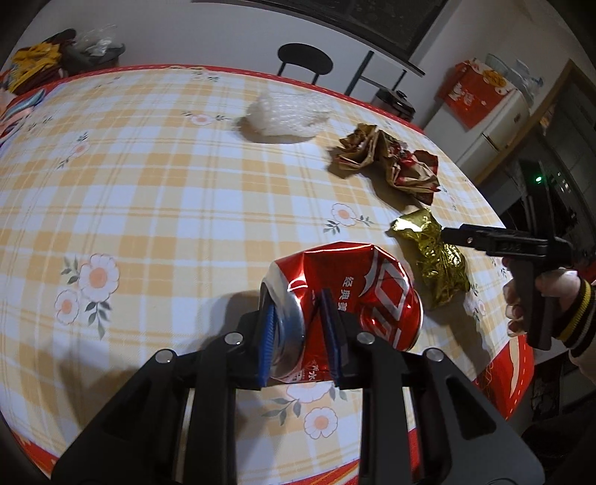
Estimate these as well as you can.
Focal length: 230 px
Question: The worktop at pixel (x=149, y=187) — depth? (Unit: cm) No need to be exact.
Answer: 17

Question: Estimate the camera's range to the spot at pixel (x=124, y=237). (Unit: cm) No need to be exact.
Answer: 14

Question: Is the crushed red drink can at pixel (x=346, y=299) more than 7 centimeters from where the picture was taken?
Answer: yes

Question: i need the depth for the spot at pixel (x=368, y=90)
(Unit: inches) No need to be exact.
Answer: 51

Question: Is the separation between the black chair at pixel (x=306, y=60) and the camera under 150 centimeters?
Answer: yes

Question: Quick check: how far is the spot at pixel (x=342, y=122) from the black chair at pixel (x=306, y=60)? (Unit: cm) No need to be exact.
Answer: 66

